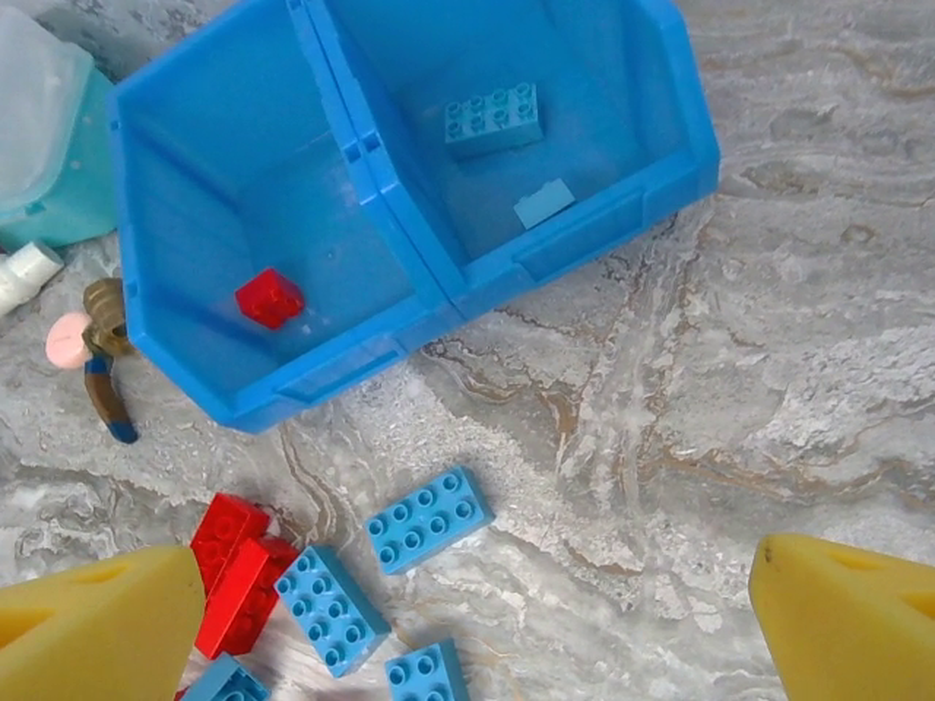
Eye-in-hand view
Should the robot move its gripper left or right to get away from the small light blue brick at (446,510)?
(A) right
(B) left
(A)
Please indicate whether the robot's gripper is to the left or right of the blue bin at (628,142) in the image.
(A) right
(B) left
(B)
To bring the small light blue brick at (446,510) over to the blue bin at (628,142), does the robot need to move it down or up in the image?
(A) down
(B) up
(B)
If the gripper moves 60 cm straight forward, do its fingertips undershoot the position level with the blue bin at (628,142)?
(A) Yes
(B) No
(B)
